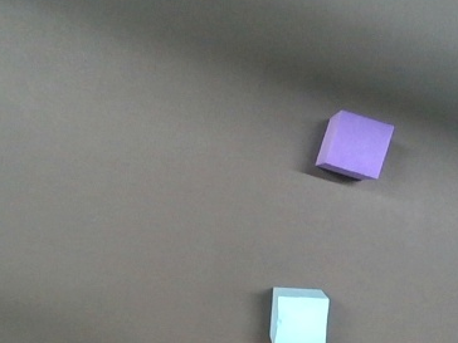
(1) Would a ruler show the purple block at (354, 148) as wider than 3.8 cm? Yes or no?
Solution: yes
